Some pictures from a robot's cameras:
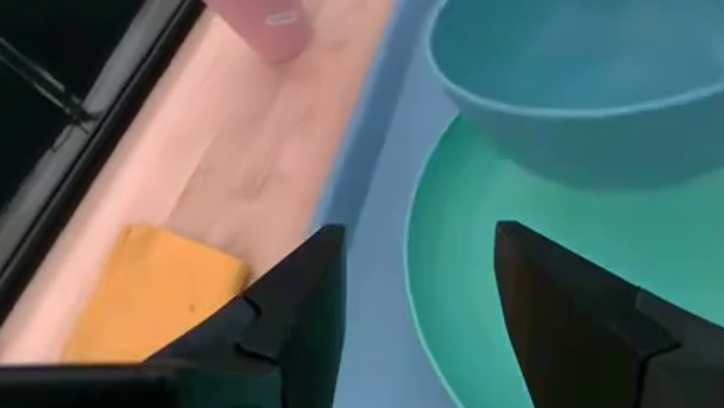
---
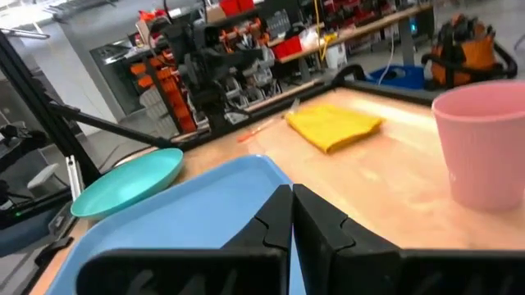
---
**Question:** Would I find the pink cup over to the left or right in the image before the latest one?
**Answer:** Left.

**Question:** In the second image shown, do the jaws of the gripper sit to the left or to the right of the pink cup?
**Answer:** Left.

